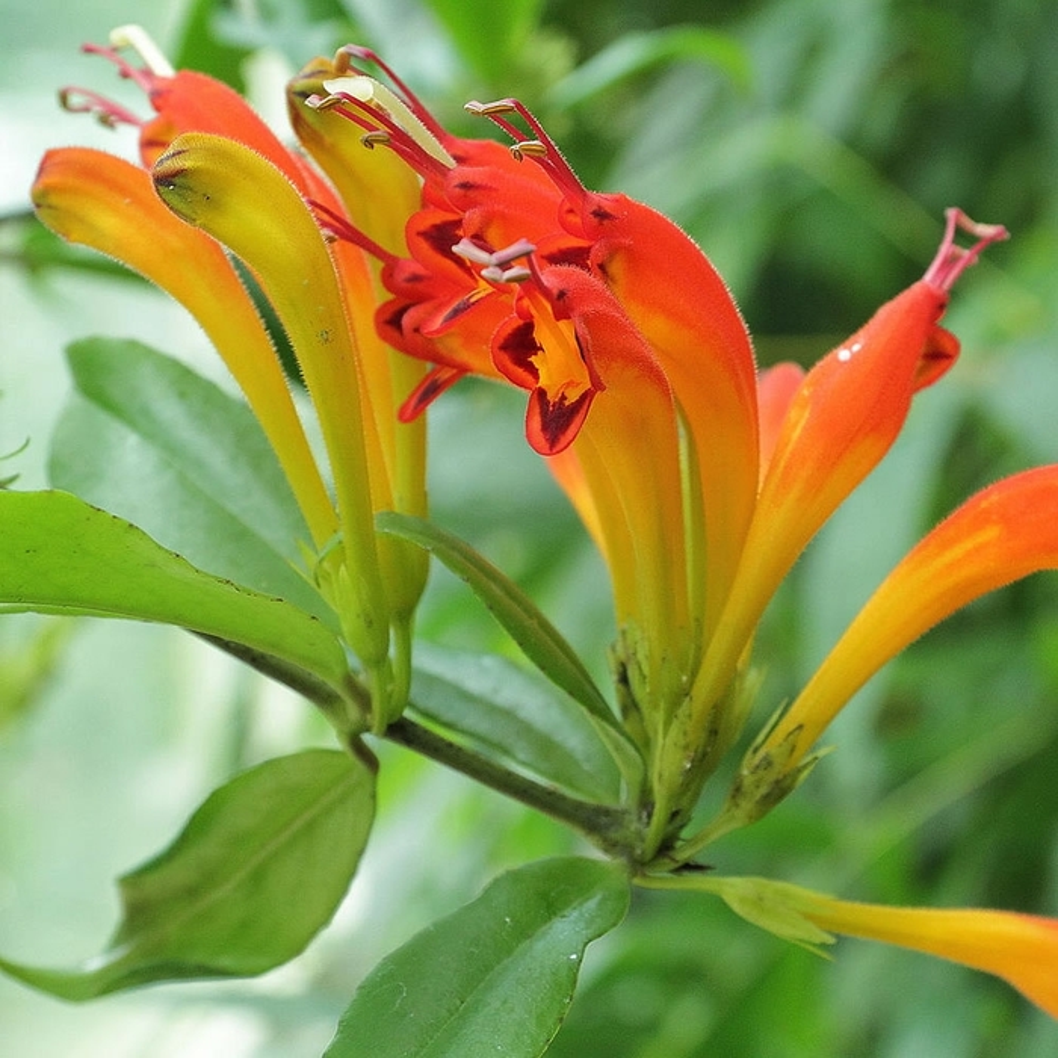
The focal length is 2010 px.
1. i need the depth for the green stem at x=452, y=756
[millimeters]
215 millimeters
